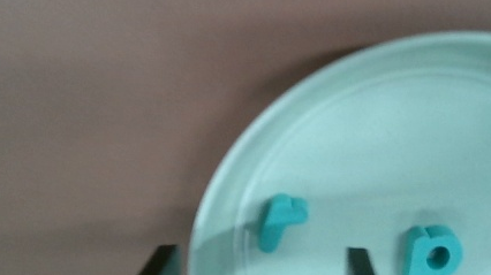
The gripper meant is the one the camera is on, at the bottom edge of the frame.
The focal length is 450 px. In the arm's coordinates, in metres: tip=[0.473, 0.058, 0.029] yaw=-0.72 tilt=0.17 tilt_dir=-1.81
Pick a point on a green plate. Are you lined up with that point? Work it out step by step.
Green plate: at (465, 131)
Spot straight below the gripper: (263, 233)
Offset right in the image ~ 0.086 m
Offset up in the image ~ 0.041 m
Image right, in the arm's axes = (cos(yaw), sin(yaw)) = (cos(-0.72), sin(-0.72)) = (0.752, -0.659)
Image up, in the arm's axes = (-sin(yaw), cos(yaw)) = (0.659, 0.752)
Move = offset right * image right + offset up * image up = 0.086 * (0.752, -0.659) + 0.041 * (0.659, 0.752) = (0.092, -0.026) m
New position = tip + move = (0.473, 0.058) + (0.092, -0.026) = (0.565, 0.032) m
Distance to move = sqrt(0.092**2 + (-0.026)**2) = 0.096 m
Lined up (within 0.02 m)? 0.096 >= 0.02, so no
